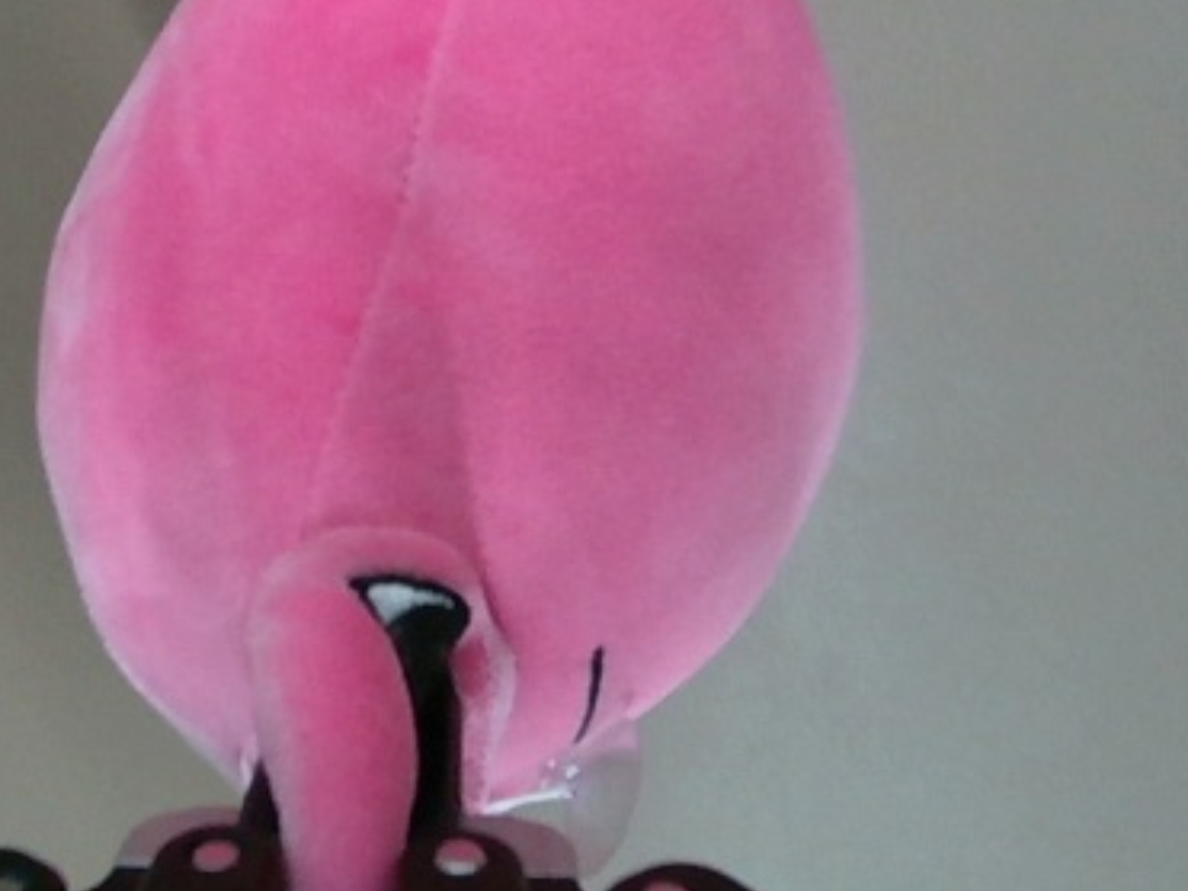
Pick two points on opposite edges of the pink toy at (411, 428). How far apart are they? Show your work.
Real span ≈ 11.4 cm
Endpoints: (84, 179), (708, 655)
Apparent span = √((708 − 84)² + (655 − 179)²) = 785 px
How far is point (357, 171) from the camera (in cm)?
16.3
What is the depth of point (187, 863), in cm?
11.8
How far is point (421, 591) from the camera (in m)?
0.14
